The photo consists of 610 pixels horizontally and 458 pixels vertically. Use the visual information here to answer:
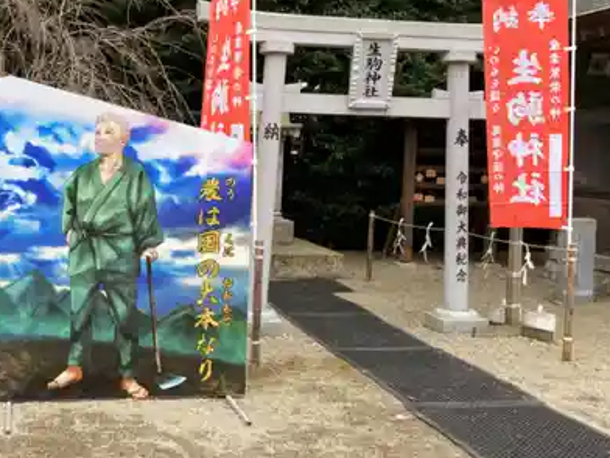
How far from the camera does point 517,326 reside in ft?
29.1

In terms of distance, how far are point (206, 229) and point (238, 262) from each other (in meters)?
0.32

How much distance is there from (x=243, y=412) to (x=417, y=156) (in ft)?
29.9

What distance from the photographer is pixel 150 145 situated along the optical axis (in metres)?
5.53

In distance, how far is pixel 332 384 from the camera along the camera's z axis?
6476 mm

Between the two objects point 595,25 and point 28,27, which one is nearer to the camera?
point 28,27

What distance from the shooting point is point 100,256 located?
18.0 ft

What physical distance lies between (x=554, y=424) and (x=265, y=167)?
11.0 feet

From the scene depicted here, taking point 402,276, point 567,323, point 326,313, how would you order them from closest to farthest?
1. point 567,323
2. point 326,313
3. point 402,276

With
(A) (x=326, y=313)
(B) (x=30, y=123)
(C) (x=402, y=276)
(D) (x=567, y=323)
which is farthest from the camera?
(C) (x=402, y=276)

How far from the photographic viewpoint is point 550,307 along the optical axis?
1004cm

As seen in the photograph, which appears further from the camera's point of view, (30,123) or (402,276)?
(402,276)

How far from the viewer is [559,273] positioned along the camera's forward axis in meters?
11.0

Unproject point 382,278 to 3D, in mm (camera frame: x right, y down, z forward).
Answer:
(1037, 667, 12193)

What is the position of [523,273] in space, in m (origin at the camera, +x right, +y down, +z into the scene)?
(2.15, 0.44, 9.00)

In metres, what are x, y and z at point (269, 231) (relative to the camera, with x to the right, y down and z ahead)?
(-0.31, 0.02, 7.74)

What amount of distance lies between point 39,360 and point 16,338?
0.20m

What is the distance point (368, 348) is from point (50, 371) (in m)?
3.14

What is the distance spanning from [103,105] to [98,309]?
4.14 ft

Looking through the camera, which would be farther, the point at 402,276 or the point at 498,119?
the point at 402,276

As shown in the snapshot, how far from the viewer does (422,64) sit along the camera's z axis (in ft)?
44.6

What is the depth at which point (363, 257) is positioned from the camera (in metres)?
14.4

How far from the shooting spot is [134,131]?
5479mm
